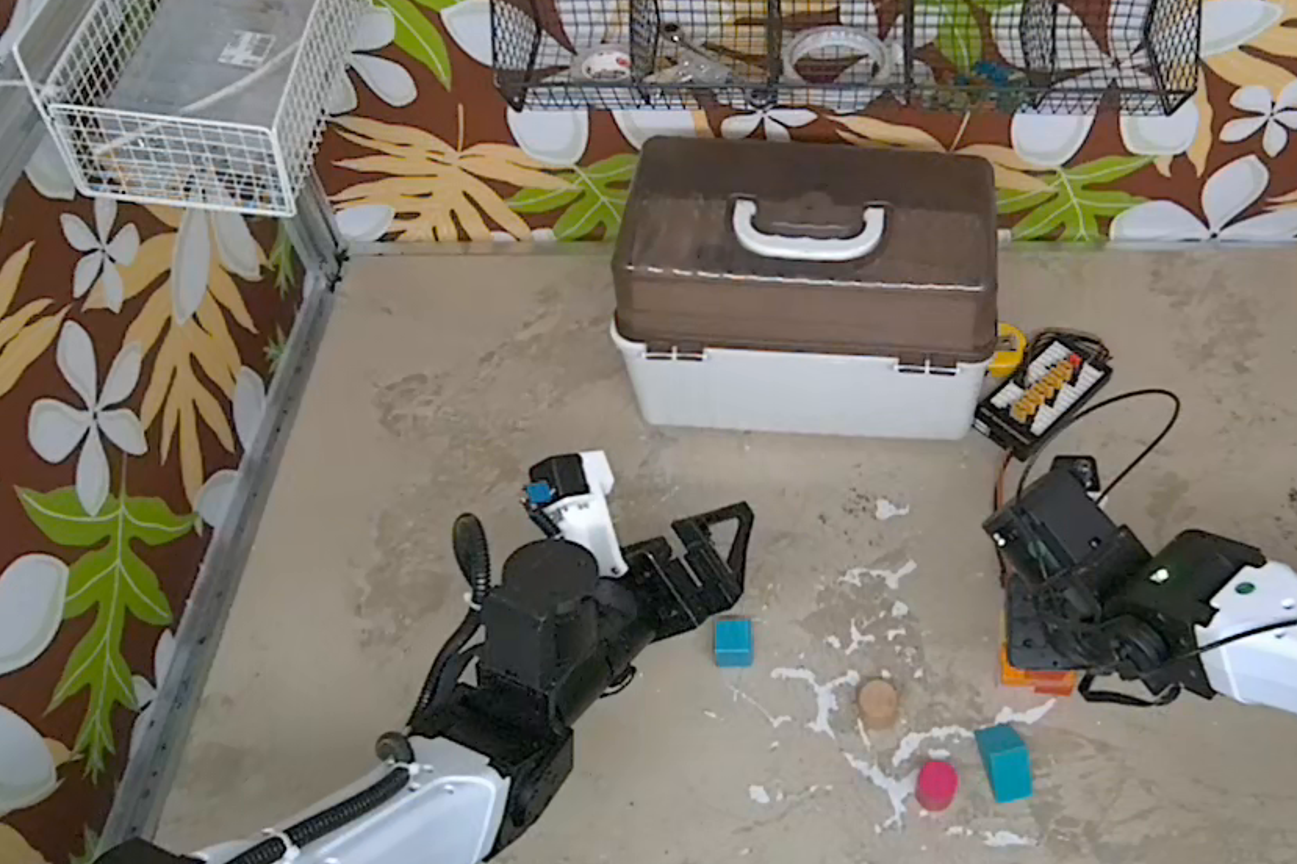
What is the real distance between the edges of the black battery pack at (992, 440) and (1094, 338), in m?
0.150
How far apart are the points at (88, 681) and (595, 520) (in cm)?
43.1
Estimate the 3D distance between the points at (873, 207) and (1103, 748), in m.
0.471
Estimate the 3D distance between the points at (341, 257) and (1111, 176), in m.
0.832
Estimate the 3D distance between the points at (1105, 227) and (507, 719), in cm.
84.1
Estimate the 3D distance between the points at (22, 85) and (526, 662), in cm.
50.1
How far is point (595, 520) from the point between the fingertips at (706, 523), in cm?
10.8
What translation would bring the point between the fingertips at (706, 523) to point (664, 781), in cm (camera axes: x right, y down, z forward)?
-3.4, 19.9, 1.4
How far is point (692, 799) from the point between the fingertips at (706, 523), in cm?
21.1
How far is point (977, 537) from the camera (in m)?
1.013
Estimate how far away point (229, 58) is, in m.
0.867
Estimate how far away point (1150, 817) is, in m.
0.862
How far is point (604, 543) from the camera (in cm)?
77.4
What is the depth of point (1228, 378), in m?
1.131
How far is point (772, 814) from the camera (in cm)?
86.6
